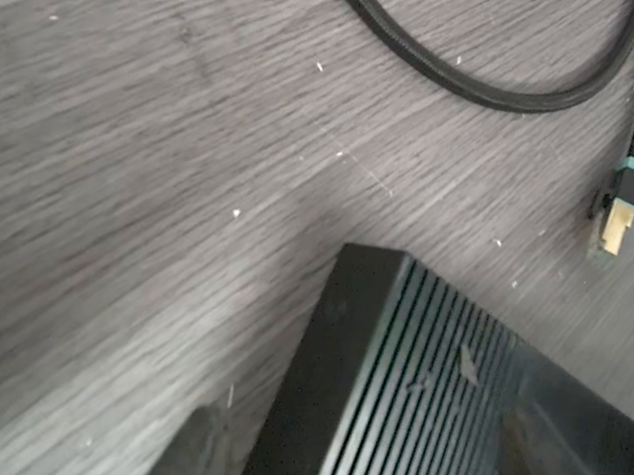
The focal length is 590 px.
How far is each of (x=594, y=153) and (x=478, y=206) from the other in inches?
2.60

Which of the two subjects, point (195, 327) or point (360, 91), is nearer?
point (195, 327)

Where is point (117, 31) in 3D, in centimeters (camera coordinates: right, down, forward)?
(-4.6, -4.5, 13.4)

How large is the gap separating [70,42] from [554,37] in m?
0.169

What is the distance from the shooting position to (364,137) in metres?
0.168

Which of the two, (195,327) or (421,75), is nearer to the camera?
(195,327)

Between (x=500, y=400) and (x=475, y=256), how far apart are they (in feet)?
0.151

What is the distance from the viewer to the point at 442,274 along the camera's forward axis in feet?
0.603

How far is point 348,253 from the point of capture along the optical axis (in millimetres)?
155

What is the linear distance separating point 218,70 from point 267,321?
2.38 inches

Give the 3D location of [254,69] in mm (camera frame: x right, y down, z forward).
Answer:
(-16, -42, 151)

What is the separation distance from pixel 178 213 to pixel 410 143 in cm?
7.3

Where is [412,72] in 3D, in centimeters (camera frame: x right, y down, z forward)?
(3.0, -4.9, 17.6)

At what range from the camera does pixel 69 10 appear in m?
0.129

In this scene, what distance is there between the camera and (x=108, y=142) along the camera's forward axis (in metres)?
0.135

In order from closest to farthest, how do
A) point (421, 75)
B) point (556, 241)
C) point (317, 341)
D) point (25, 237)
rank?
point (25, 237), point (317, 341), point (421, 75), point (556, 241)

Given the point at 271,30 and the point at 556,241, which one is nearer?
the point at 271,30

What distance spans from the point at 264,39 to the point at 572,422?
13.0 cm

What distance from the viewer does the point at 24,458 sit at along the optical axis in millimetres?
131

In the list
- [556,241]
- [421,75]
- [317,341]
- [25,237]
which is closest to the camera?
[25,237]

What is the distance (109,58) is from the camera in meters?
0.134

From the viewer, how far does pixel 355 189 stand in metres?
0.167

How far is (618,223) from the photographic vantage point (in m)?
0.207
